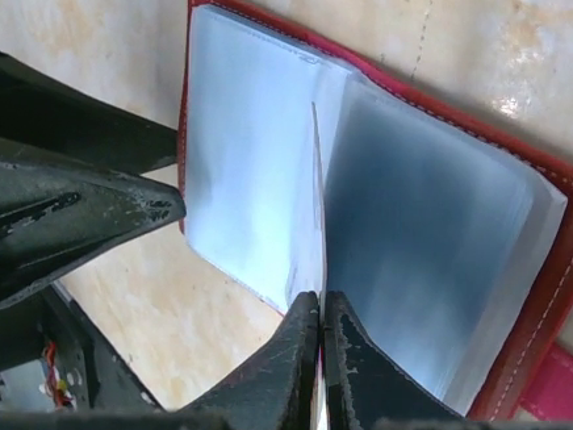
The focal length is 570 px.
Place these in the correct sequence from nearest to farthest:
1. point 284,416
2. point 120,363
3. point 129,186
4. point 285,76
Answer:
point 284,416, point 285,76, point 129,186, point 120,363

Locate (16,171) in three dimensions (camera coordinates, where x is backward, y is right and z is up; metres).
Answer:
(-0.192, -0.087, 0.014)

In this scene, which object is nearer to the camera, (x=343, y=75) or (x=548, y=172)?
(x=548, y=172)

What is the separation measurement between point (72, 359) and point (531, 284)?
408 mm

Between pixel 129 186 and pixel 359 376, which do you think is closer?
pixel 359 376

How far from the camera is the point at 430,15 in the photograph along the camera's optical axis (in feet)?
0.45

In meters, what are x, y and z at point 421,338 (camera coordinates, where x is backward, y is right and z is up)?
(-0.145, 0.035, -0.032)

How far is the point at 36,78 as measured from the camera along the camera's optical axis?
222 mm

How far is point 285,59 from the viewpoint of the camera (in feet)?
0.55

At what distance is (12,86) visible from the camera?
218 mm

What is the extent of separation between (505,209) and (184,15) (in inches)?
6.27

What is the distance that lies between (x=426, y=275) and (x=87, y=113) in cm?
15.0

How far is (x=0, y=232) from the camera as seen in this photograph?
20.2cm

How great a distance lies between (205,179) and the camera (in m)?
0.22

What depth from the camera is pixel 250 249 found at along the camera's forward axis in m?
0.21

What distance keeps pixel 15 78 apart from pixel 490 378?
0.631ft

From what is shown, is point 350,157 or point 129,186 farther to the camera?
point 129,186

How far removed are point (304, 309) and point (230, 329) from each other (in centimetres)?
13.9

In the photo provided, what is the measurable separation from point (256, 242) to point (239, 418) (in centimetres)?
13.0

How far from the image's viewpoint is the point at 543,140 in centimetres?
12.0

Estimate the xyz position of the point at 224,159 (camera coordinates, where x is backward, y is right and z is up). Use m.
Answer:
(-0.204, -0.022, 0.019)

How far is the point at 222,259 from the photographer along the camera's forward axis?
22.1cm

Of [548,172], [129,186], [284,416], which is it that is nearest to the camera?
[284,416]
